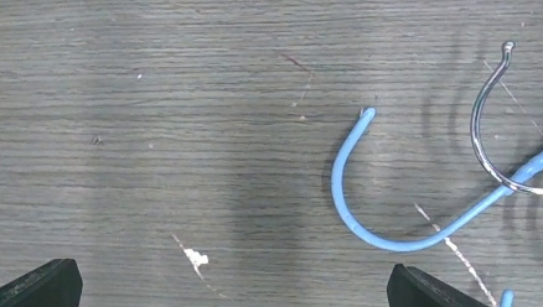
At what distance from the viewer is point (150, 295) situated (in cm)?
23.5

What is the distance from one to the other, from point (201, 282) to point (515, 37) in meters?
0.162

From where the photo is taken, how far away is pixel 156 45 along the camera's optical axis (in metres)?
0.232

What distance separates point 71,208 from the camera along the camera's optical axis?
0.238 m

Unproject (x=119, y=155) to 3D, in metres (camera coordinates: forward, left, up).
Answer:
(0.235, 0.067, -0.001)

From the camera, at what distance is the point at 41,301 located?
0.382ft

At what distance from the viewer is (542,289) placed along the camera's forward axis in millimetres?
218

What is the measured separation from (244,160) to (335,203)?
0.043 metres

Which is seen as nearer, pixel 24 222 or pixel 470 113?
pixel 470 113

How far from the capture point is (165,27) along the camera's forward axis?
23.2 cm

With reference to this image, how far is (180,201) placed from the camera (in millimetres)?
233

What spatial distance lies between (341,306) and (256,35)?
0.120 meters

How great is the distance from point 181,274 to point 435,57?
0.457ft

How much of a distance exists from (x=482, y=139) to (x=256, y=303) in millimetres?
116

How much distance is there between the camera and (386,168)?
0.224 metres

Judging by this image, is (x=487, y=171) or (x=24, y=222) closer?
(x=487, y=171)

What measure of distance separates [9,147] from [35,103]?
0.080ft

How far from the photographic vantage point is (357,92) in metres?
0.224

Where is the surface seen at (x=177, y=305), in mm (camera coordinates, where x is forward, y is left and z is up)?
(234, 42, -68)

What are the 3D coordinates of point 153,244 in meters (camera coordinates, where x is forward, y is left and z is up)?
(0.234, 0.053, -0.041)
